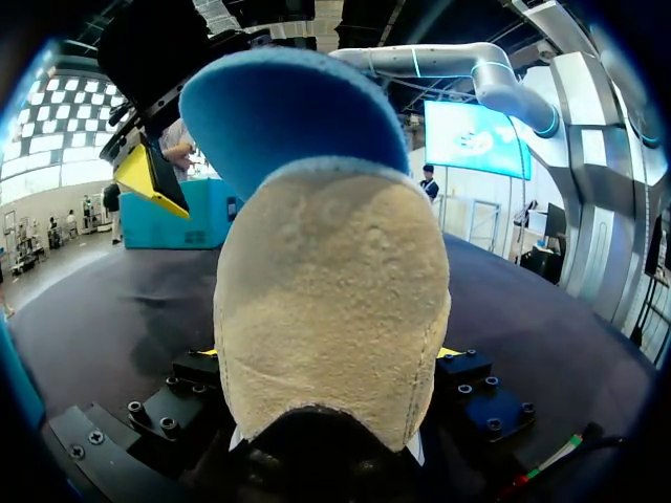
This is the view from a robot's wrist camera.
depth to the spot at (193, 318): 7 inches
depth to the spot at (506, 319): 7 inches
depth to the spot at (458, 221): 128 inches
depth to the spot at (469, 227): 115 inches
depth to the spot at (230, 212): 18 inches
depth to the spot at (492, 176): 101 inches
